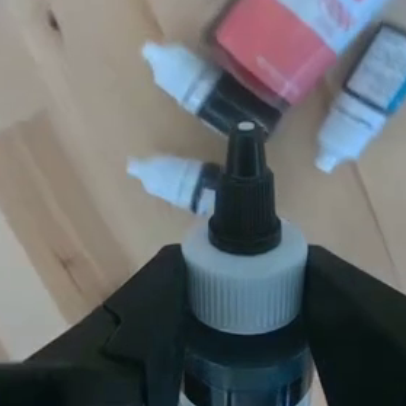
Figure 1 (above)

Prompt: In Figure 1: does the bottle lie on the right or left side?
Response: right

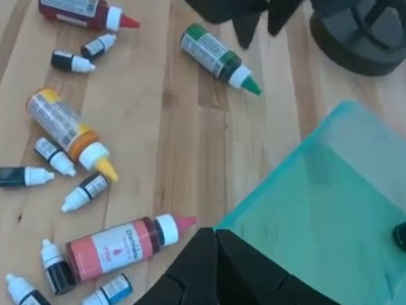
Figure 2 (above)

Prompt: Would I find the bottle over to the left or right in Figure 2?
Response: left

